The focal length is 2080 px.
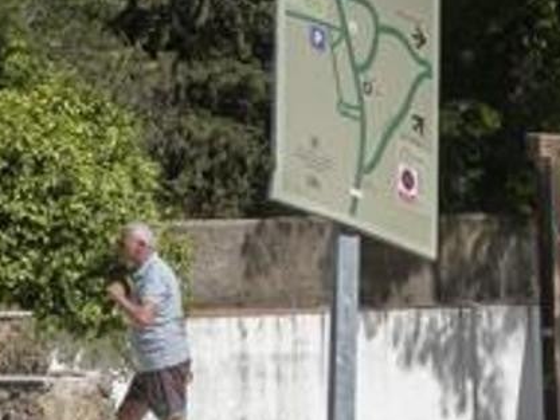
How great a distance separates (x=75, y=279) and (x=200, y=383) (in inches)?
44.9

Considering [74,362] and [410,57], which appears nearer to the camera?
[410,57]

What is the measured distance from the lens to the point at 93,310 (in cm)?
1443

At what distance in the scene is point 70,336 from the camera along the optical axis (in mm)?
14230

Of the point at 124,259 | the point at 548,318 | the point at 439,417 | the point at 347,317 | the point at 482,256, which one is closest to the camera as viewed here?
the point at 347,317

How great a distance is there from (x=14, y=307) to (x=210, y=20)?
39.8ft

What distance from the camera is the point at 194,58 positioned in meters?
26.3

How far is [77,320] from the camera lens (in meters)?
14.4

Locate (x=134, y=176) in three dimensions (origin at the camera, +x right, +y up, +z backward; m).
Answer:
(-1.07, 0.25, -15.24)

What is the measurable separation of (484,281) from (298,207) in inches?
462

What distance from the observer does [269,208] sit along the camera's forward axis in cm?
2457

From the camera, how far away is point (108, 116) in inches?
622

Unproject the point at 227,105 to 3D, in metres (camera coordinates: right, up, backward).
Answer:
(-0.65, 1.31, -25.95)

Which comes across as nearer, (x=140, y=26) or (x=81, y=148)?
(x=81, y=148)

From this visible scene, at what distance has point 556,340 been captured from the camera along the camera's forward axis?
8.57 m

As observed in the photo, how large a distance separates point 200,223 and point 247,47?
268 inches

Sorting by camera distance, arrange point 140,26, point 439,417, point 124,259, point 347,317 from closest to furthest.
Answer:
point 347,317 → point 124,259 → point 439,417 → point 140,26

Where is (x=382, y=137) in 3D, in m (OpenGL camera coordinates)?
(0.37, 0.26, -7.53)

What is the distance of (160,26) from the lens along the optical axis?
86.2 feet

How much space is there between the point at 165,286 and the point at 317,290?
302 inches

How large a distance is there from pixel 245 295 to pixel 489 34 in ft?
10.8

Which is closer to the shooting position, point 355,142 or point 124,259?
point 355,142

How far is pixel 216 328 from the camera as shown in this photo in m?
14.2
